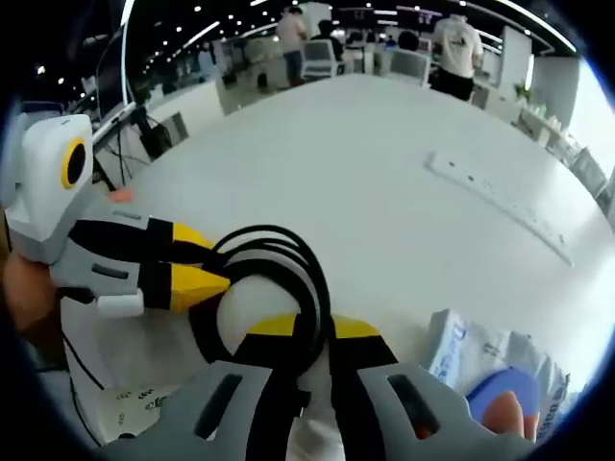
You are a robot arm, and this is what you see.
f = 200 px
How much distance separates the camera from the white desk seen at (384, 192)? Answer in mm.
Close to 194 mm.
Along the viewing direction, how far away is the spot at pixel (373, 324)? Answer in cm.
I'd estimate 11.8 cm.
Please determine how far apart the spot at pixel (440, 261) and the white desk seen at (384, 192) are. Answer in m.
Approximately 0.088 m.
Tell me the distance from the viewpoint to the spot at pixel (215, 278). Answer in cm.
12.3 cm from the camera.
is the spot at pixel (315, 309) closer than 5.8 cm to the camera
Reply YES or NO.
NO
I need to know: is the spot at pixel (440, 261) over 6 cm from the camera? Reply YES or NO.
YES
